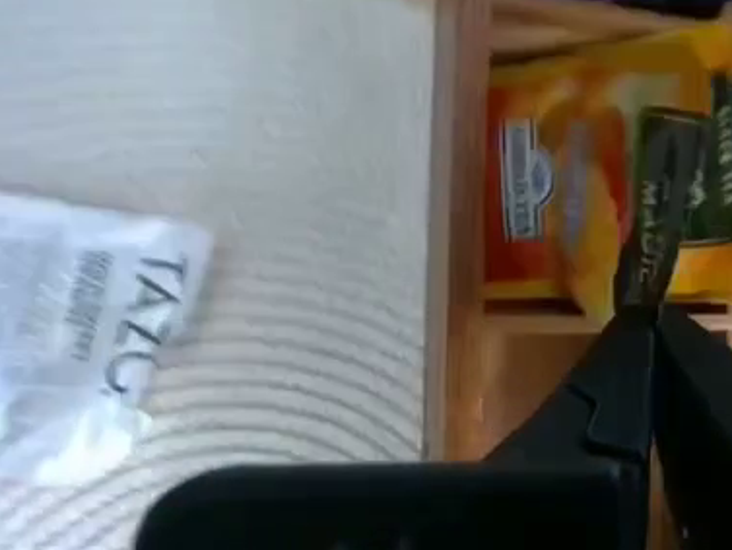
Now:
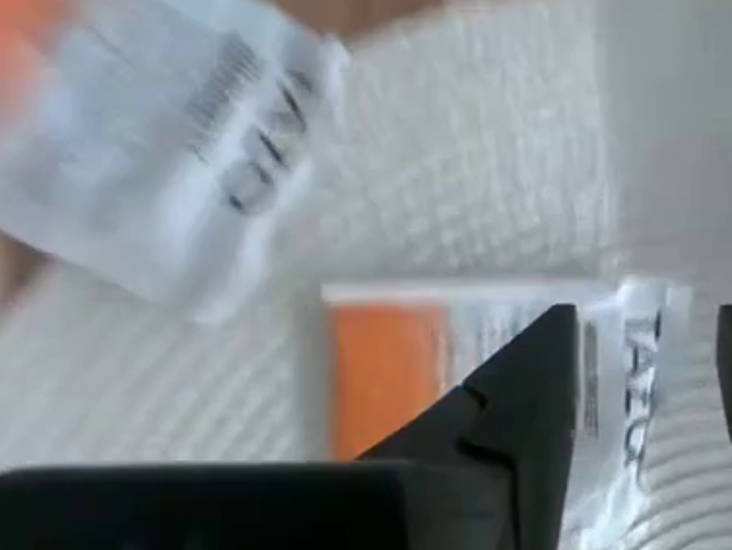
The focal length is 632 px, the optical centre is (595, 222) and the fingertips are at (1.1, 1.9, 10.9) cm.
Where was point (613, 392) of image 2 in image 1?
[113, 321]
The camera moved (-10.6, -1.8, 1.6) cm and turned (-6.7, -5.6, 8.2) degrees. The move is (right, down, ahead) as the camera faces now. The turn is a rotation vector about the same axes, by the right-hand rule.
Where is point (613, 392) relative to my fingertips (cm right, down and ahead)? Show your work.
Match in image 1: (113, 321)
Lens distortion: small
Without the rotation = (113, 321) rotated by (6.7, 5.6, -8.2) degrees = (223, 301)
Parallax in x = 223 − 613 = -390 px
Pixels from centre = 223 − 595 = -372 px
Depth = (focal length × move right − pixels from centre × move ahead) / parallax = (632 × (-10.6) − (-372) × 1.6) / (-390) = (-6699.2 − (-595.2)) / (-390) = -6104 / (-390) = 15.7 cm
Right of the camera = (x − centre x) × depth / focal length = (613 − 595) × 15.7 / 632 = 0.4 cm
Down from the camera = (y − centre y) × depth / focal length = (392 − 222) × 15.7 / 632 = 4.2 cm
From the fingertips = (right, down, depth) − fingertips = (0.4, 4.2, 15.7) − (1.1, 1.9, 10.9) = (-0.7, 2.3, 4.8) cm
Is that point where the fingertips would close? no
